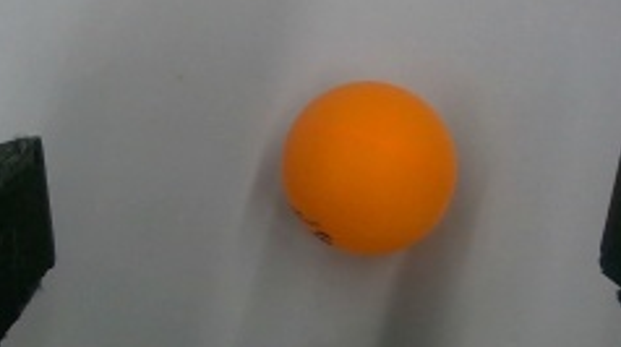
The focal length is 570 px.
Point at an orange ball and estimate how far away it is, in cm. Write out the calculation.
Pixel: (371, 160)
Endpoints: (283, 166), (455, 166)
Size in pixels = 455 − 283 = 172 px
Actual size ≈ 3.7 cm
Distance = focal length × actual size / size in pixels = 570 × 3.7 / 172 = 12.3 cm
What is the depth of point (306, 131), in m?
0.123
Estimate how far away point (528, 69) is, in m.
0.150
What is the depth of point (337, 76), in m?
0.157
